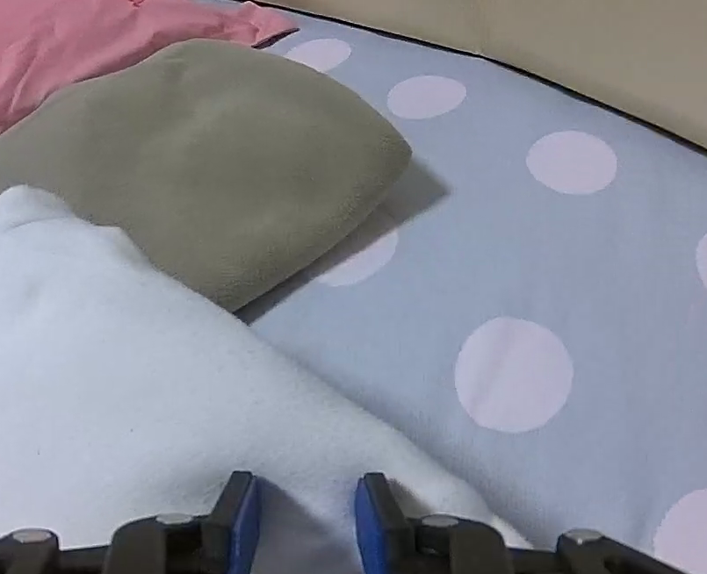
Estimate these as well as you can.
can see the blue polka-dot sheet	YES.
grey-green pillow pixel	(193,168)
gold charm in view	NO.
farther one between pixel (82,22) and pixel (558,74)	Pixel (82,22).
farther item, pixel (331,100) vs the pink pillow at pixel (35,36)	The pink pillow at pixel (35,36).
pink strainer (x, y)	Not visible.
